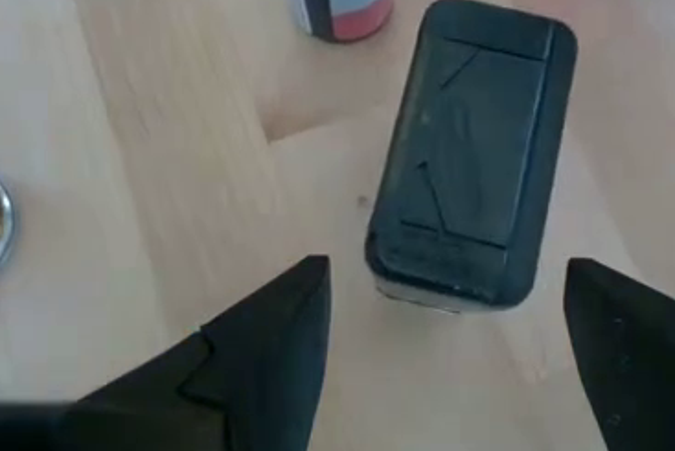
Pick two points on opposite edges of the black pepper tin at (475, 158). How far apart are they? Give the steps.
True span ~ 3.1 cm
Endpoints: (390, 140), (554, 176)
Span in the image = sqrt((554 - 390)**2 + (176 - 140)**2) = 168 px
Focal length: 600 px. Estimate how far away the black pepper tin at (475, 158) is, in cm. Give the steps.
Depth = focal length * true span / span in the image = 600 * 3.1 / 168 = 11.1 cm
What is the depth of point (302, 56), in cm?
20.2
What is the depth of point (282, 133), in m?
0.196
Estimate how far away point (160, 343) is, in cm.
18.2
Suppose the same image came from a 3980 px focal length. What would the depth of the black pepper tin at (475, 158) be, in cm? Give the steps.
Depth = focal length * true span / span in the image = 3980 * 3.1 / 168 = 73.4 cm
